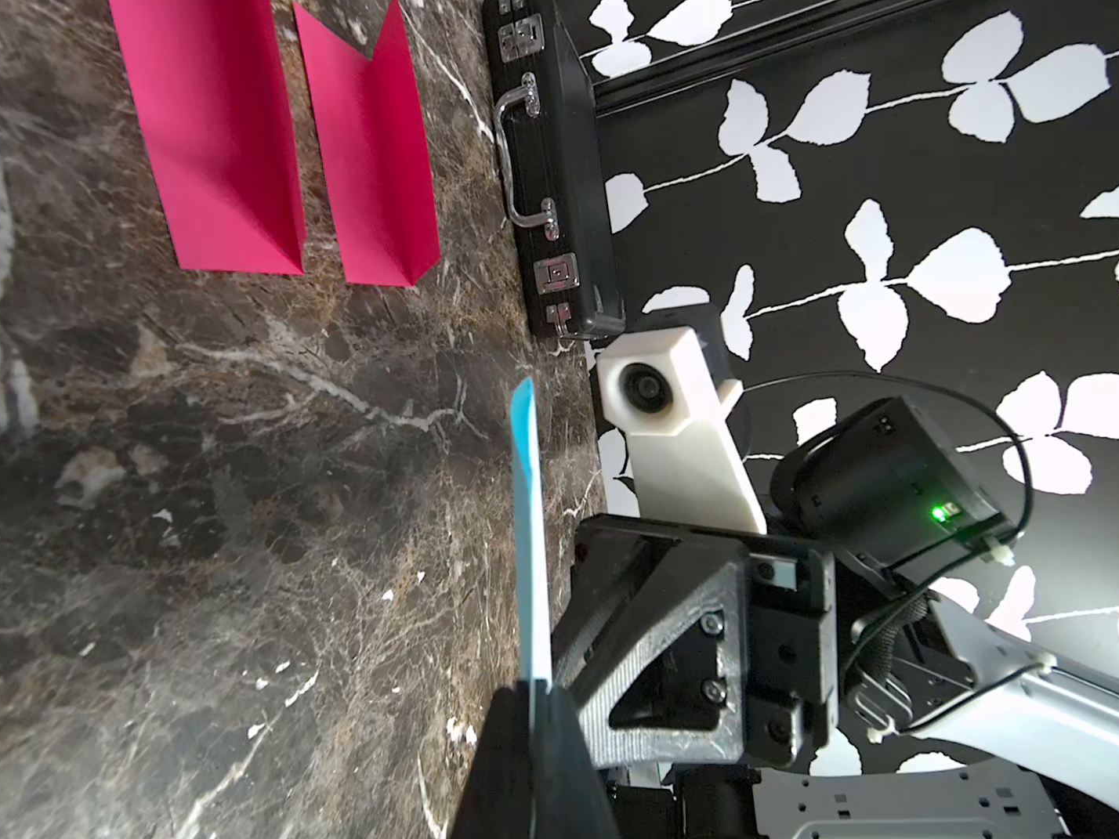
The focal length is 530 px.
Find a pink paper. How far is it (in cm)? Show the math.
Pixel: (194, 22)
Opposite edges: (141, 126), (286, 97)
Span in pixels = √((286 − 141)² + (126 − 97)²) = 148 px
Actual span ≈ 4.9 cm
Depth = focal length × actual span / span in pixels = 530 × 4.9 / 148 = 17.5 cm
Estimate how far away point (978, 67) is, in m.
0.626
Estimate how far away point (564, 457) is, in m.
0.553
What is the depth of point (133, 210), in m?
0.156
